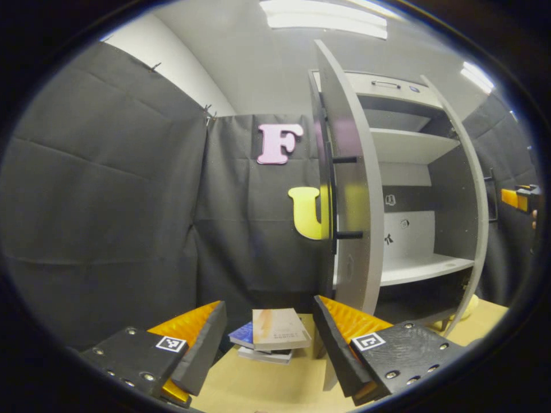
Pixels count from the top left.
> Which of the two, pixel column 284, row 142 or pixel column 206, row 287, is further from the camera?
Pixel column 284, row 142.
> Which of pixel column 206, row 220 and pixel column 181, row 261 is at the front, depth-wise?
Pixel column 181, row 261.
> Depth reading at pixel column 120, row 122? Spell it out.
Fifty centimetres.
